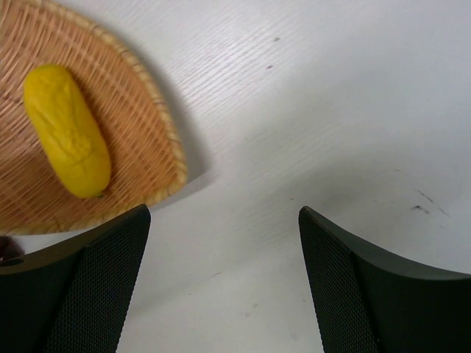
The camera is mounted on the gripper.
Gripper stays still; the bowl at column 140, row 129 moves. Left or right in the image to align?
right

Quick one: in the image, is the yellow fruit at column 68, row 140 right of the bowl at column 140, row 129 or left of it?
left

Will moving the gripper forward by 5.7 cm undershoot the yellow fruit at column 68, row 140 at the fingertips? True or false?
True.

